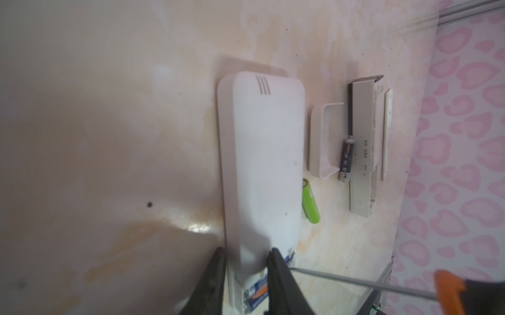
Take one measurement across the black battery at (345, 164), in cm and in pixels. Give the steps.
Real size: about 4.3 cm
Endpoints: (343, 181), (349, 138)
Size in the image = sqrt((349 - 343)^2 + (181 - 138)^2) = 43 px
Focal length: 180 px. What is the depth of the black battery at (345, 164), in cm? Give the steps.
Distance = focal length * real size / size in the image = 180 * 4.3 / 43 = 18.0 cm
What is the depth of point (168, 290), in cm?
8.1
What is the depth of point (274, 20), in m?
0.10
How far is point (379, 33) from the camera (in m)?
0.21
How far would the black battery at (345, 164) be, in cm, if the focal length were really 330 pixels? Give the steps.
Distance = focal length * real size / size in the image = 330 * 4.3 / 43 = 33.0 cm
